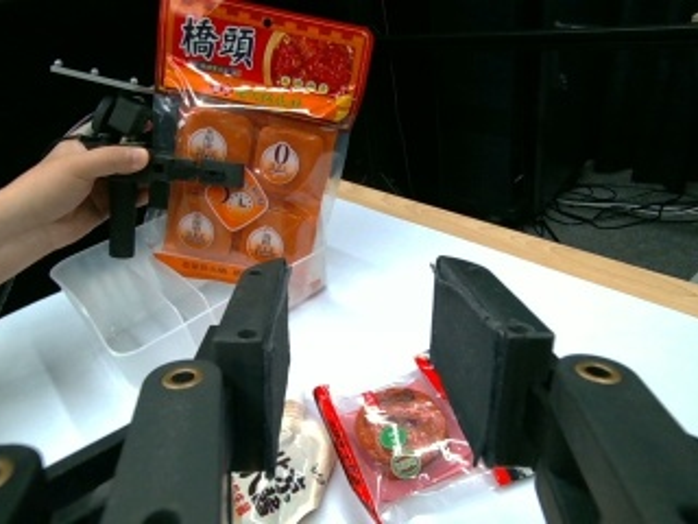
Operator: What depth does the camera see the point at (62,372) at, in meters? Reply in plain English.
Robot: From where the picture was taken, the point at (62,372) is about 0.44 metres away.
Operator: Distance of the point at (487,110) relative to the point at (487,22), in meters? Reply in plain English.
Robot: Taking depth into account, the point at (487,22) and the point at (487,110) are 0.27 metres apart.
Operator: What's the z-distance of the point at (487,22) from the camera, in meters? Reply in plain English.
Robot: The camera sees the point at (487,22) at a depth of 1.45 metres.
Operator: how far away is the point at (467,114) from the camera in this shot
[meters] Reply in plain English.
Robot: The distance from the camera to the point at (467,114) is 1.62 metres.
Operator: Looking at this photo, what's the depth of the point at (487,110), in meters? Reply in plain English.
Robot: The range from the camera to the point at (487,110) is 1.59 metres.
Operator: Does the camera see the point at (491,108) from a shorter distance than the point at (620,284)? (Y/N)
Robot: N
Operator: what depth is the point at (83,378) at
[meters] Reply in plain English.
Robot: The camera sees the point at (83,378) at a depth of 0.43 metres.
